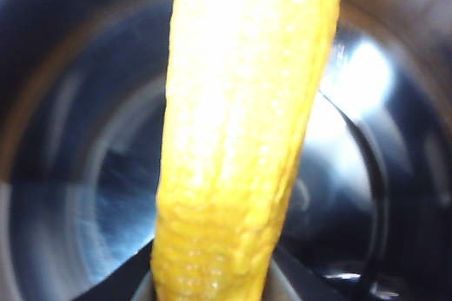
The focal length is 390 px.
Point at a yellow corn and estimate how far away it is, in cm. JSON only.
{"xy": [243, 147], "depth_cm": 10.0}
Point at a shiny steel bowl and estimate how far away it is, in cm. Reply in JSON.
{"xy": [61, 189], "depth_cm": 18.3}
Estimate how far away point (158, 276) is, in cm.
11.6
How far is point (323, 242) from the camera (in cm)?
17.5
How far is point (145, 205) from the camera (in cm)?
19.4
